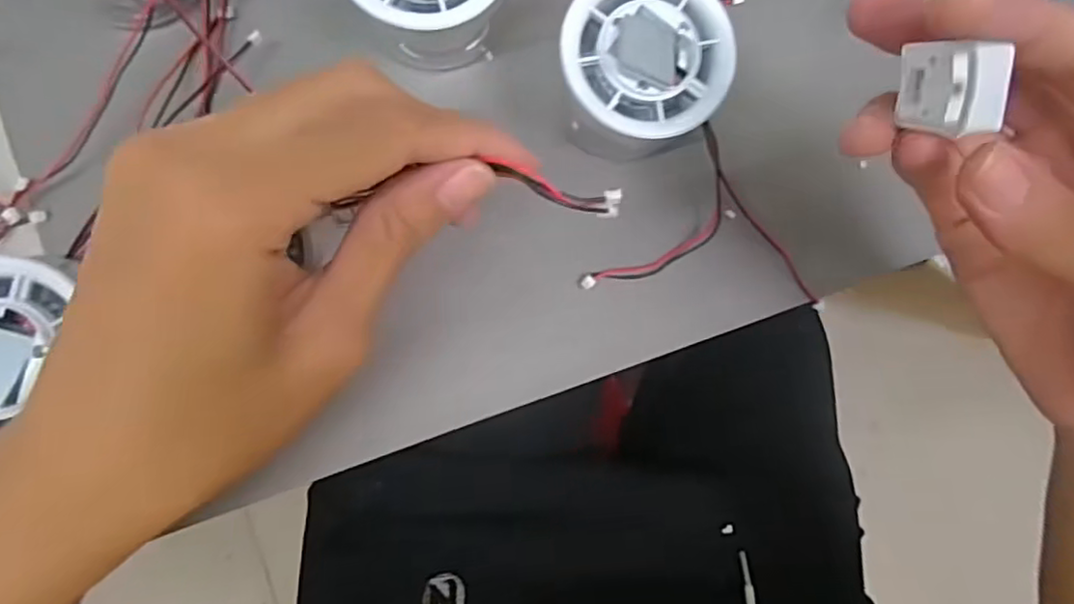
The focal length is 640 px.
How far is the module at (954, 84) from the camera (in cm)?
14.6
